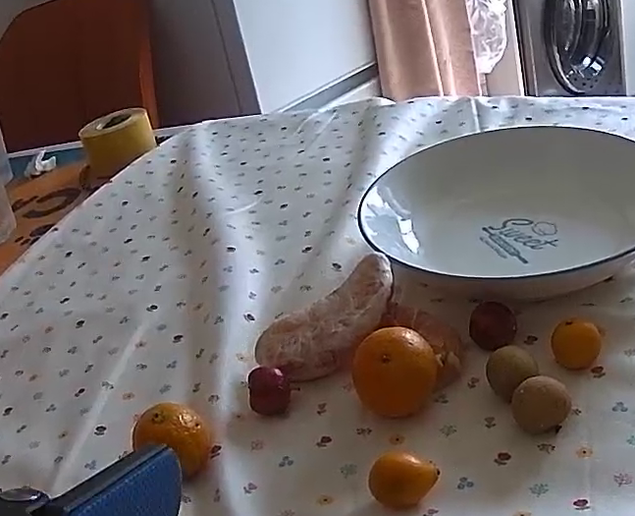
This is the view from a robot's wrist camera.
Input: Going by depth from the camera, is the peeled pomelo segment seen at (x=330, y=318) the nearer one relative to the empty white bowl seen at (x=521, y=215)? (yes/no)
Output: yes
Input: From the viewpoint of this shot, is the small kumquat seen at (x=401, y=479) under 20 centimeters away? (yes/no)
Output: no
Input: Camera distance of the red fruit seen at (x=269, y=390)? Measure in centimeters. Leave out the unit.
Output: 37.7
